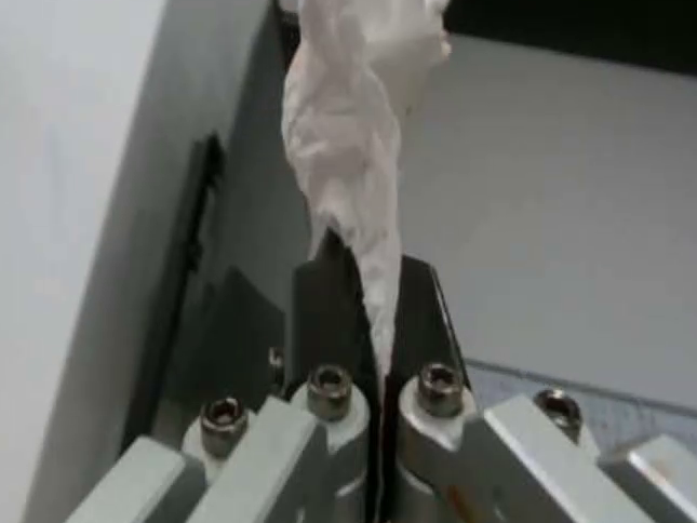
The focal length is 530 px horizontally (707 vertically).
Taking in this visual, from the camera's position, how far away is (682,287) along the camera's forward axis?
264.5cm

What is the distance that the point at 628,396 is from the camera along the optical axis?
2.551 metres

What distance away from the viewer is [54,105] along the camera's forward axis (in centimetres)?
91.9

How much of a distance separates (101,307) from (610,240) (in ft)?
8.299

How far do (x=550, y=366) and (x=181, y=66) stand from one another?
2.130 m

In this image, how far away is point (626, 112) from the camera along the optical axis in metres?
2.893

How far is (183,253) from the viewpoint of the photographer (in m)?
0.960

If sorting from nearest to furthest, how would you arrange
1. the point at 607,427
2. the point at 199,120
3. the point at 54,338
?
the point at 54,338, the point at 199,120, the point at 607,427

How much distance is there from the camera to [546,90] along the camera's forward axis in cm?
294.8

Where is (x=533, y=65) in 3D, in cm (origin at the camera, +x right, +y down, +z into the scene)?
(101.4, -81.5, 298.0)

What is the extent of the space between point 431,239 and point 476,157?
1.376 feet

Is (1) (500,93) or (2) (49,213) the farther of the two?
(1) (500,93)

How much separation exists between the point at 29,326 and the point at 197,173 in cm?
35.5

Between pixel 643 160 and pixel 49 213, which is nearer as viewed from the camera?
pixel 49 213

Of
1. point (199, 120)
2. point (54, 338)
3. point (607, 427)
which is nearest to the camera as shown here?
point (54, 338)

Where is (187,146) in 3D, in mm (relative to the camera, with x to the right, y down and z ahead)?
(-357, -192, 1137)

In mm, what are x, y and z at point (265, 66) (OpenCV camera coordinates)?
(-165, -288, 1020)

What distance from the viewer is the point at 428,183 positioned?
2779mm

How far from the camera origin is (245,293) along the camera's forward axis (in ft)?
3.561

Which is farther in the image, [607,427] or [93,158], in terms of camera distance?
[607,427]

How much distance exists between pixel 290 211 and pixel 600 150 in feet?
6.954

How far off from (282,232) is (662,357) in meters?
2.108

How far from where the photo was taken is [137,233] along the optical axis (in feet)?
3.225
